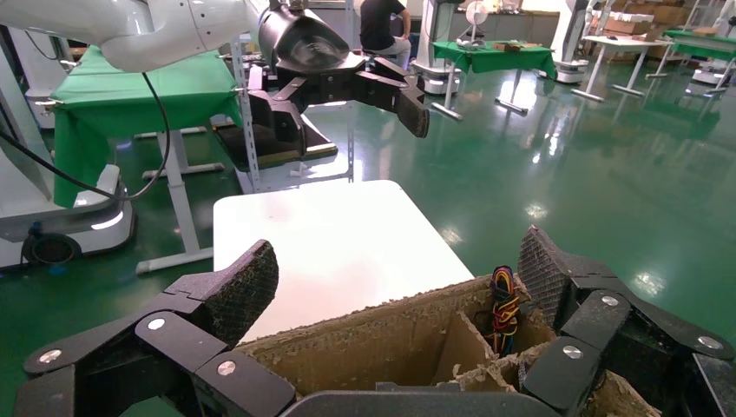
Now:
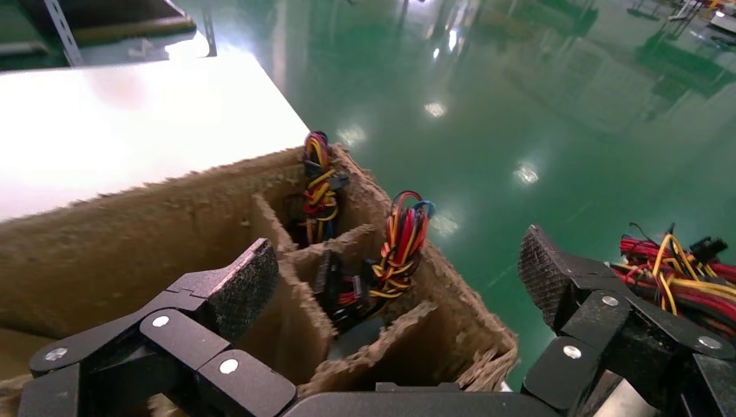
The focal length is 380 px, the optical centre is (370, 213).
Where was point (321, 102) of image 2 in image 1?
[431, 208]
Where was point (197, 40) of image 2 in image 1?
[338, 161]
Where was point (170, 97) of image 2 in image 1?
[336, 215]
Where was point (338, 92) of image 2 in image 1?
[447, 199]
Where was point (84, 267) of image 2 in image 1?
[347, 357]
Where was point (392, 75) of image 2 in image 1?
[497, 182]
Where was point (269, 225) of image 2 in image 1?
[474, 337]
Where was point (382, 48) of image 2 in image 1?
[485, 158]
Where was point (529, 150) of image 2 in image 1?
[653, 258]
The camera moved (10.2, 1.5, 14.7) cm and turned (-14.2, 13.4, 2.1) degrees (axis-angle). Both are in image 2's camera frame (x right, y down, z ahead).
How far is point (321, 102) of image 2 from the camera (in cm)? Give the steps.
Same point in image 1: (431, 208)
Lens distortion: small
Corrected for the turn = (431, 208) rotated by (14.2, -13.4, -2.1) degrees = (340, 111)
Shift in x = 340 - 321 = 19 px
Pixels from centre = 340 - 370 = -30 px
Depth = (focal length × move right - pixels from centre × move ahead) / shift = (380 × 10.2 - (-30) × 14.7) / 19 = (3876 - (-441)) / 19 = 4317 / 19 = 227.2 cm
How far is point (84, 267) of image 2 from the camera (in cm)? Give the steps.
Same point in image 1: (347, 357)
Lens distortion: small
Corrected for the turn = (347, 357) rotated by (14.2, -13.4, -2.1) degrees = (262, 262)
Shift in x = 262 - 84 = 178 px
Pixels from centre = 262 - 370 = -108 px
Depth = (focal length × move right - pixels from centre × move ahead) / shift = (380 × 10.2 - (-108) × 14.7) / 178 = (3876 - (-1587.6)) / 178 = 5463.6 / 178 = 30.7 cm
